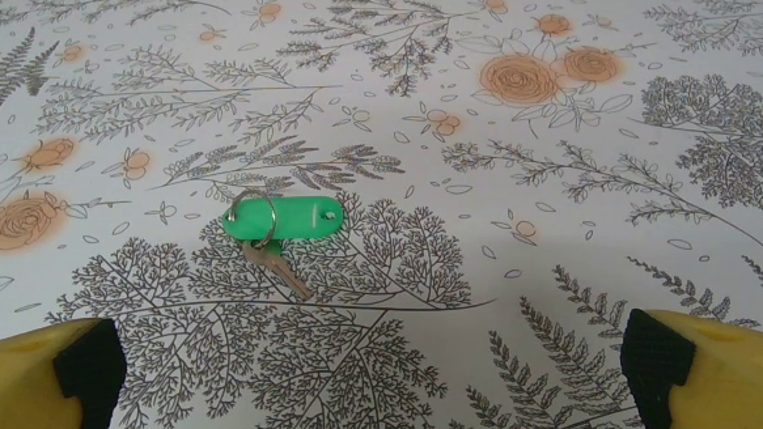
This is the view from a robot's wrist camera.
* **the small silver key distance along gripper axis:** 9.4 centimeters
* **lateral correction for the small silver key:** left
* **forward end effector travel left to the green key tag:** 10.6 centimeters
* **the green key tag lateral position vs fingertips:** left: 2.6 centimeters
